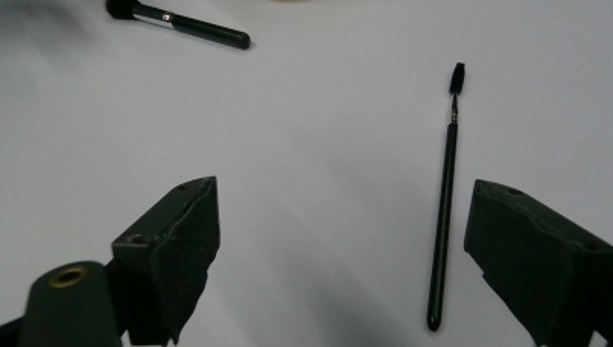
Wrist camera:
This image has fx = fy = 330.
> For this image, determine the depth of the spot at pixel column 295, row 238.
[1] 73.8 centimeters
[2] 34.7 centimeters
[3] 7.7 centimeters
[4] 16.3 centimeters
[4]
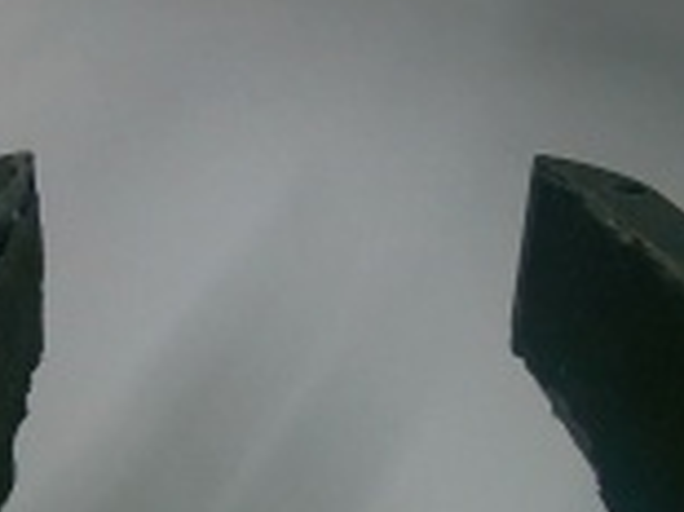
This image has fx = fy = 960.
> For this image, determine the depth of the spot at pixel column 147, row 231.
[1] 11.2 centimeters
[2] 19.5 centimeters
[2]
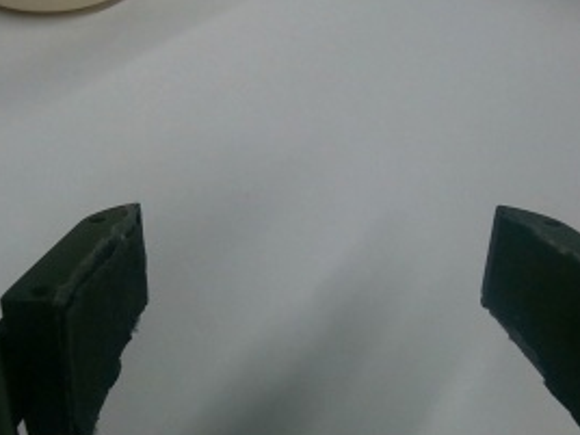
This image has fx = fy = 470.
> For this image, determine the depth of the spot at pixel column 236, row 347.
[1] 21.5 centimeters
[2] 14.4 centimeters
[2]
